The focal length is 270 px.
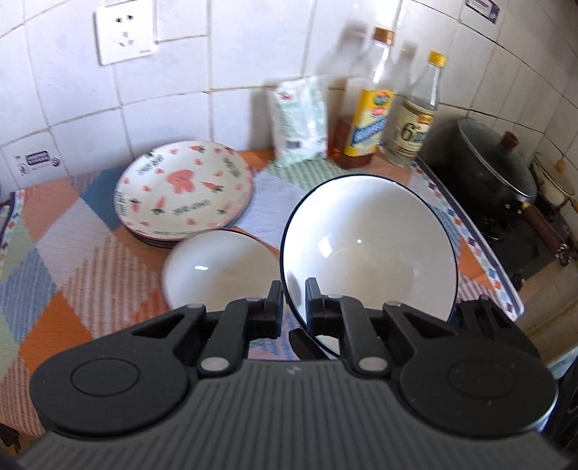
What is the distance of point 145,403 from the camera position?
0.135ft

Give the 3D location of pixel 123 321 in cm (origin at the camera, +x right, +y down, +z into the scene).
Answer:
(-20.2, 11.9, 26.5)

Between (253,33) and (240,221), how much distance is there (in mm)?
287

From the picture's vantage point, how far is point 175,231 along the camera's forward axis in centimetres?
32.8

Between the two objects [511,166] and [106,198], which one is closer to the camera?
[106,198]

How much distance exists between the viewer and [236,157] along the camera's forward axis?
1.322 ft

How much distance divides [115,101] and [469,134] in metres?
0.68

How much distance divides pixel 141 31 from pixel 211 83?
14.7cm

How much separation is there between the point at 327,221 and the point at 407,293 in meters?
0.08

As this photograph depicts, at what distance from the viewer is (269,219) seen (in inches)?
15.49

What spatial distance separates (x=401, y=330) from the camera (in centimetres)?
7.4

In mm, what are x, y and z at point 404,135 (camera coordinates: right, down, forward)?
(223, -171, 477)

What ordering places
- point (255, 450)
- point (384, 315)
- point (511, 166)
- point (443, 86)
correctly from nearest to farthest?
point (255, 450)
point (384, 315)
point (511, 166)
point (443, 86)

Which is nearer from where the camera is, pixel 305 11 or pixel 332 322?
pixel 332 322

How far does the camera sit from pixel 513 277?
44.6cm

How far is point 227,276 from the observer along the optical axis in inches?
10.41

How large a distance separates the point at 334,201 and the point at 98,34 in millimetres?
399

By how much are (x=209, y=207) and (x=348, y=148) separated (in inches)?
10.29

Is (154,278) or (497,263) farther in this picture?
(497,263)

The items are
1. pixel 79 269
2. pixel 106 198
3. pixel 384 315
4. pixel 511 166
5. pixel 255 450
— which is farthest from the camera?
pixel 511 166

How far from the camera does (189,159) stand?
0.41 m

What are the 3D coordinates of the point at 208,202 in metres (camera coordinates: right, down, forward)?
(-0.115, -0.028, 0.369)

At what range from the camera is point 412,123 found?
1.478 feet
